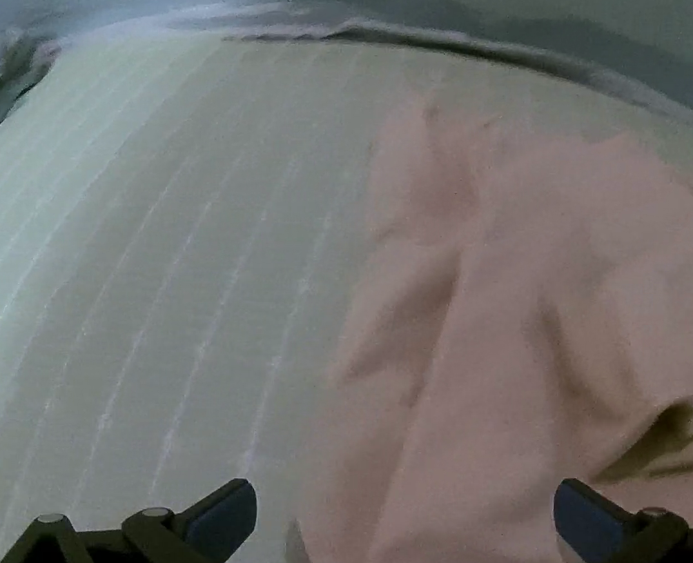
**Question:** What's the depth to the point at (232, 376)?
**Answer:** roughly 21.4 cm

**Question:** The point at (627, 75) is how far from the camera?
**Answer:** roughly 38.8 cm

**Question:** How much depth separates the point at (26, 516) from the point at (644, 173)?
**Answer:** roughly 14.0 cm

